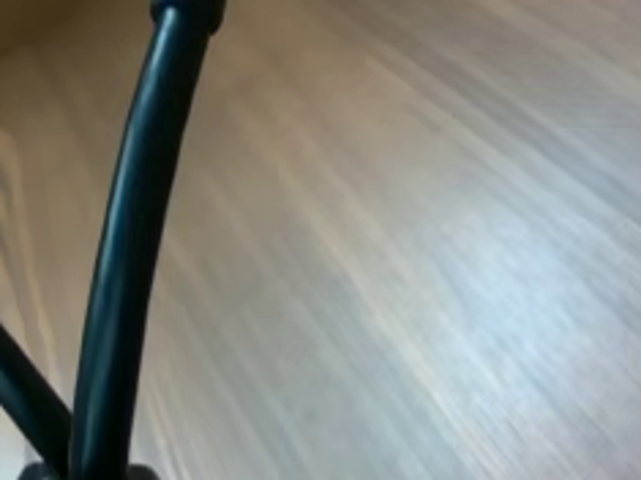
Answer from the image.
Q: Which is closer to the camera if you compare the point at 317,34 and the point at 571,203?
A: The point at 571,203
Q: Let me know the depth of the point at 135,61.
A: 74.6 centimeters
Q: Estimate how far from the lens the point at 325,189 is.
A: 59.3 centimeters
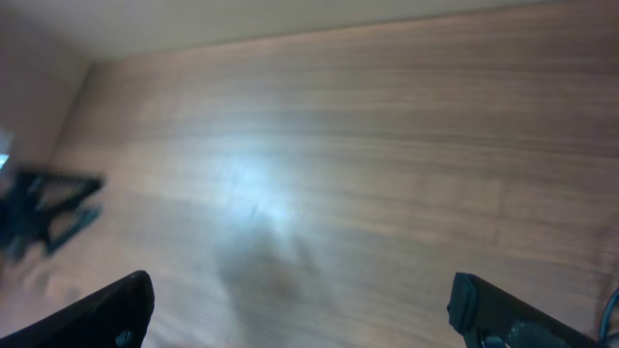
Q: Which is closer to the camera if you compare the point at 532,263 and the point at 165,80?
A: The point at 532,263
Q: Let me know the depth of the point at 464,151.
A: 45.2 centimeters
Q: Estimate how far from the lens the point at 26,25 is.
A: 80.9 centimeters
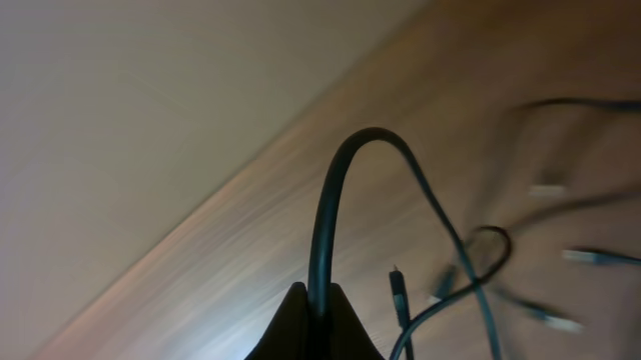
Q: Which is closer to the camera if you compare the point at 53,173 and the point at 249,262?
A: The point at 53,173
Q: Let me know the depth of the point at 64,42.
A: 32.5 centimeters
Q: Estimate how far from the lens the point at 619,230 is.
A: 33.2 centimeters
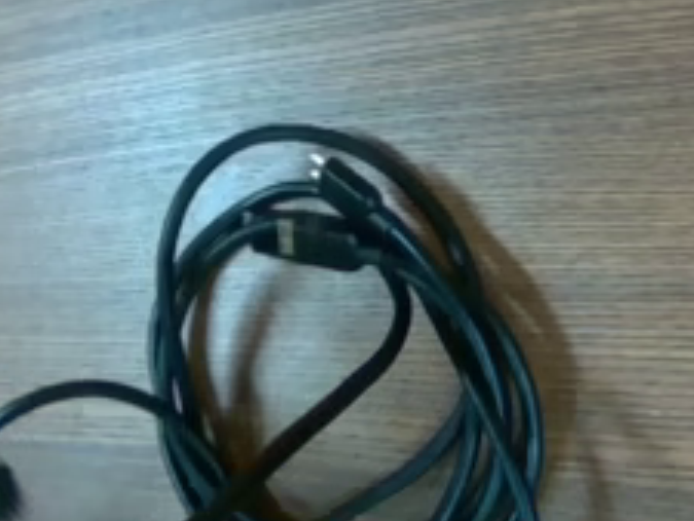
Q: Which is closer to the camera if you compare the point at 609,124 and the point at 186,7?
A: The point at 609,124
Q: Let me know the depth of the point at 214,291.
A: 35.3 centimeters
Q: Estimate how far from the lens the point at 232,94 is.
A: 35.4 centimeters
